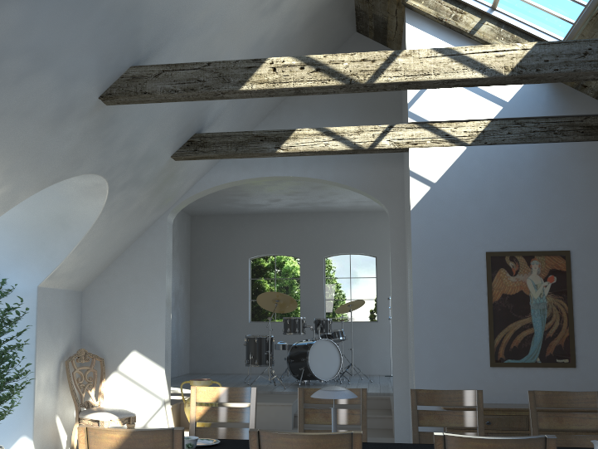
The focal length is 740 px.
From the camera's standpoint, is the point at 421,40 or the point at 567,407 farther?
the point at 421,40

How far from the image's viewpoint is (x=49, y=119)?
511cm

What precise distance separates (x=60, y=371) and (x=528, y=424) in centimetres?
481

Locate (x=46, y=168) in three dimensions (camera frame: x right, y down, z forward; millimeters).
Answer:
(-1965, -439, 5619)

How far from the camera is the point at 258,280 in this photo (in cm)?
1367

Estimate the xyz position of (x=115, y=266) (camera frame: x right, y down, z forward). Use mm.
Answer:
(-2160, 498, 8553)

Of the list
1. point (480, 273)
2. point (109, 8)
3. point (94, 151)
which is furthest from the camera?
point (480, 273)

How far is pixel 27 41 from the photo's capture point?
4.28 meters

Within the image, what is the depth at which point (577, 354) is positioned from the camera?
22.0 feet

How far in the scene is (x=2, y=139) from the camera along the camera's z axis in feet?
16.0

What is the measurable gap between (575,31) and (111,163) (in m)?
4.19

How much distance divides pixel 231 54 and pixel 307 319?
760cm

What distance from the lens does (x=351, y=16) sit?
808cm

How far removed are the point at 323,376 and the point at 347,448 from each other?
26.5 ft

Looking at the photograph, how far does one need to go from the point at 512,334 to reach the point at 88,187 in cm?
413

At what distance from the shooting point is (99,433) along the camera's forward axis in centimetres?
306

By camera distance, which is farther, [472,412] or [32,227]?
[32,227]

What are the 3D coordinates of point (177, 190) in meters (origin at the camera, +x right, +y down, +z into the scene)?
(-1.38, -0.39, 8.29)

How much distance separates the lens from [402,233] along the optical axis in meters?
8.26

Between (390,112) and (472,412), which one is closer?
(472,412)

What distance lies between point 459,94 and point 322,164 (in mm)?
1924

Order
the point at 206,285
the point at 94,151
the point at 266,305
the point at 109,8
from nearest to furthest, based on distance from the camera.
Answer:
the point at 109,8 → the point at 94,151 → the point at 266,305 → the point at 206,285

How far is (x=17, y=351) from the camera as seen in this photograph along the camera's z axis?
24.0ft
